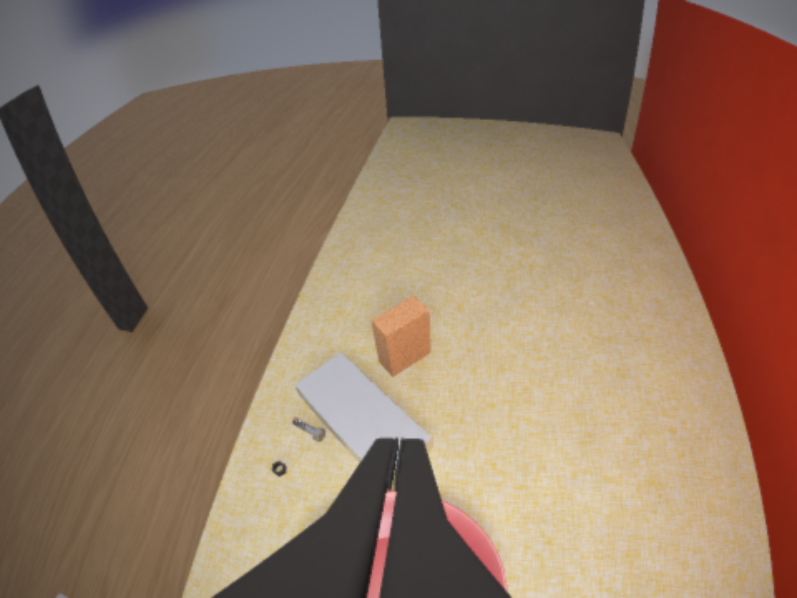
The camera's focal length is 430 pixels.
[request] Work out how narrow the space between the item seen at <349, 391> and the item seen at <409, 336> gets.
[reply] ~3.3 centimeters.
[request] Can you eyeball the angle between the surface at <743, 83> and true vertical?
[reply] ~0°.
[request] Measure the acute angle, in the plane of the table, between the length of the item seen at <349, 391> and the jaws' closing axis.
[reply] ~46°.
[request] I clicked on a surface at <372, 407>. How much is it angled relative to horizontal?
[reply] ~0°.
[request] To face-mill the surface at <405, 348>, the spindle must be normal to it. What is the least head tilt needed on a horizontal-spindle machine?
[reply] ~0°.
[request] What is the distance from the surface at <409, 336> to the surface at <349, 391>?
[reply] ~10.0 centimeters.
